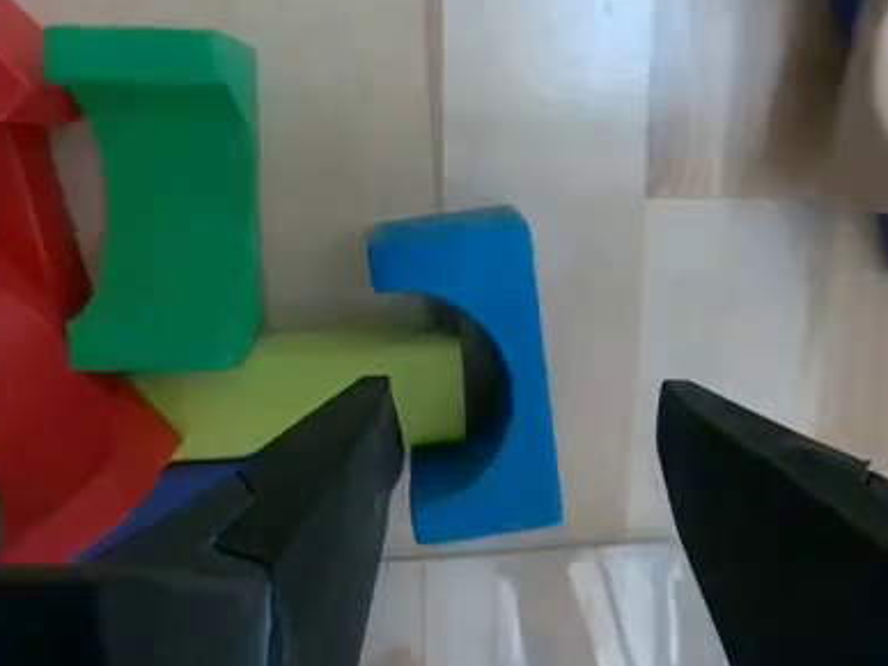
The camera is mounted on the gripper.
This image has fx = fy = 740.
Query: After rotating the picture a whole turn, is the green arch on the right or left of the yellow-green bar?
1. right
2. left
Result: 2
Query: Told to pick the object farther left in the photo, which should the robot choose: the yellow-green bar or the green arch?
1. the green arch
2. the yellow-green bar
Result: 1
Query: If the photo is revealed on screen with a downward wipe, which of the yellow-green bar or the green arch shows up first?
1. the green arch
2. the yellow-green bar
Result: 1
